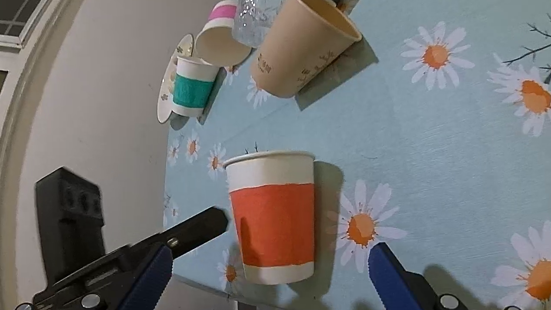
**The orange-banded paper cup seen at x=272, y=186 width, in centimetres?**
~6 centimetres.

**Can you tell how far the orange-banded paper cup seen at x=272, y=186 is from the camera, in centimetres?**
~18 centimetres.

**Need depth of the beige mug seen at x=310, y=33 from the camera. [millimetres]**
~173 millimetres.

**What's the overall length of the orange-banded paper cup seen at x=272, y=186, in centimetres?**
~9 centimetres.

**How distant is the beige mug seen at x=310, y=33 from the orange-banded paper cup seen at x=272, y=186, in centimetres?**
~11 centimetres.

